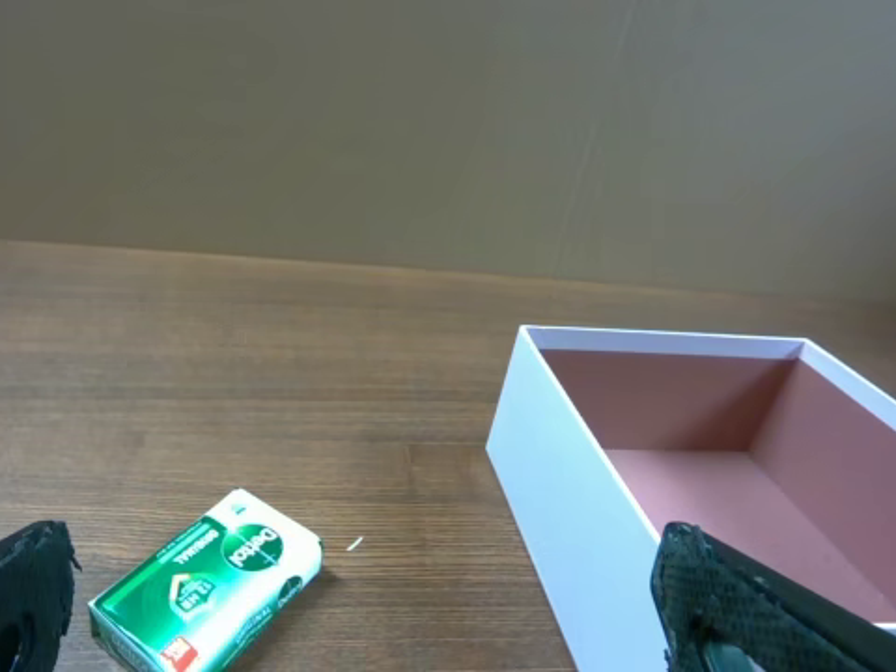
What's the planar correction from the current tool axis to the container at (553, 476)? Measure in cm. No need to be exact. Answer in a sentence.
To line the gripper up with the container at (553, 476) in its own frame, it should move 9 cm right and 12 cm down.
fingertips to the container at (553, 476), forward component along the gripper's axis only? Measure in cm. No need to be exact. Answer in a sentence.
Counting only the direction the gripper points, the container at (553, 476) is ahead of the jaw tips by 17 cm.
